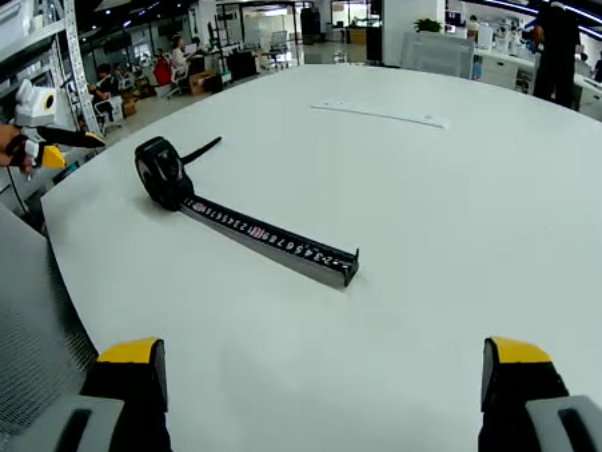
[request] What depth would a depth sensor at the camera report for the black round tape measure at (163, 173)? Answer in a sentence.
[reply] That's 31.2cm.
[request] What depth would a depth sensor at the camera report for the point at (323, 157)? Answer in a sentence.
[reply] That's 40.2cm.
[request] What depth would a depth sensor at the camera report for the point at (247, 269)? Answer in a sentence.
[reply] That's 25.3cm.
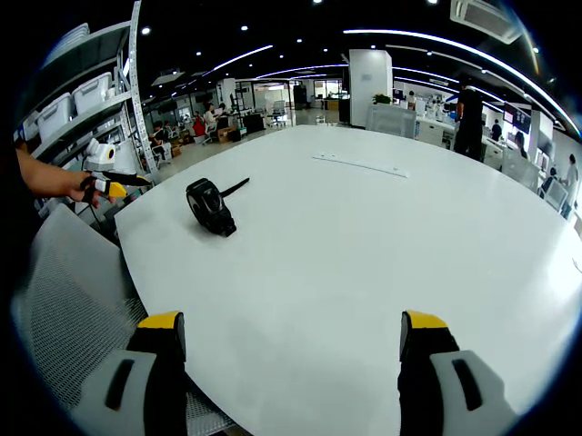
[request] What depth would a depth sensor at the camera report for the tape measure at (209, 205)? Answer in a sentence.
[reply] That's 28.9cm.
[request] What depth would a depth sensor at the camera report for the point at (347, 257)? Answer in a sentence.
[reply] That's 25.3cm.
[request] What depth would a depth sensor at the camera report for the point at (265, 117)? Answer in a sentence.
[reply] That's 495.7cm.
